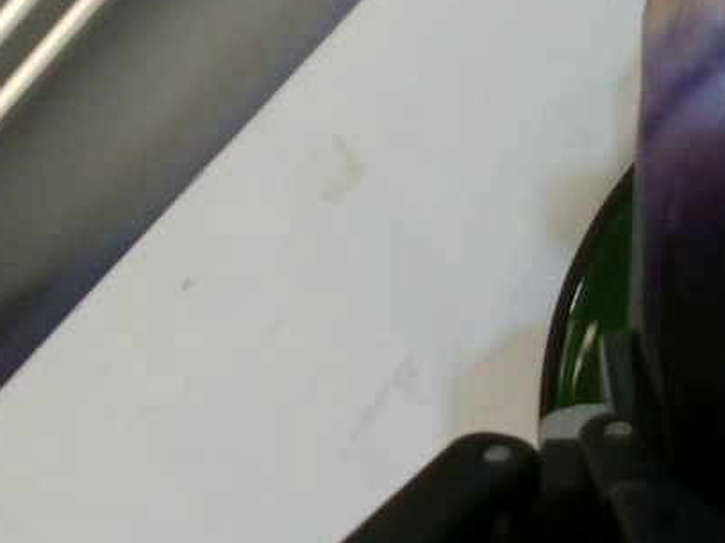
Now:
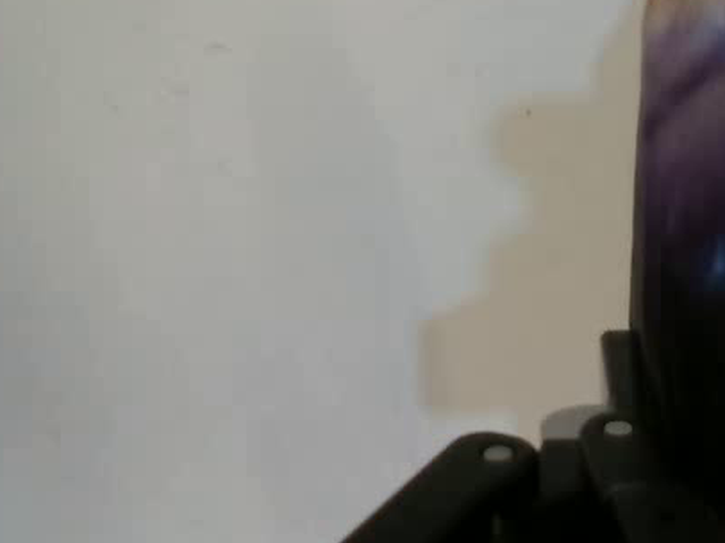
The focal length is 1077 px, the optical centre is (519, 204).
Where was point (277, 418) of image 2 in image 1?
out of view
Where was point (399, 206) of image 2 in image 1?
out of view
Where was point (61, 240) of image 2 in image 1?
out of view
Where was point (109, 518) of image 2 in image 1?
out of view
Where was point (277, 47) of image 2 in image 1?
out of view
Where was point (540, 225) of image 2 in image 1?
out of view
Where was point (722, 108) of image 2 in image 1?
moved
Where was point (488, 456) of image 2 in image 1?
on the gripper
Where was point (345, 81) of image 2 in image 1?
out of view
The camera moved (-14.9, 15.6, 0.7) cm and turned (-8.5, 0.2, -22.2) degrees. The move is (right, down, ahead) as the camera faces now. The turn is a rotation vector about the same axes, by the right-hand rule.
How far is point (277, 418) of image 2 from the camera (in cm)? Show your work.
In image 1: out of view, so can't triangulate
Depth by eye ≈ 36.4 cm
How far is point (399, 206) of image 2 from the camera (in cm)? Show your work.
In image 1: out of view, so can't triangulate
Depth by eye ≈ 36.0 cm
